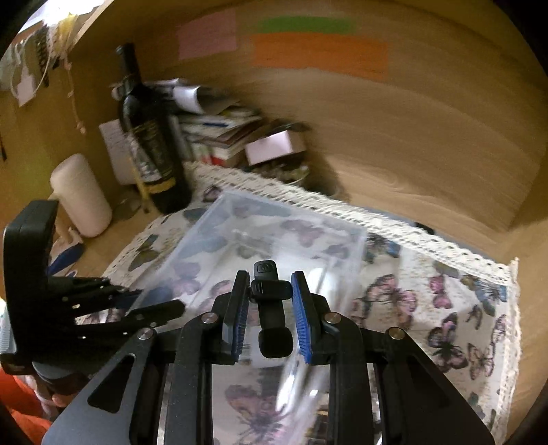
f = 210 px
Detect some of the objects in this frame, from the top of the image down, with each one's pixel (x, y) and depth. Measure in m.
- book: [199, 100]; 0.296 m
- book: [237, 110]; 0.304 m
- dark glass wine bottle: [143, 116]; 0.217 m
- book: [210, 127]; 0.266 m
- small white box: [285, 143]; 0.275 m
- book: [184, 152]; 0.297 m
- book: [201, 152]; 0.299 m
- book: [234, 160]; 0.307 m
- clear plastic box: [258, 399]; 0.145 m

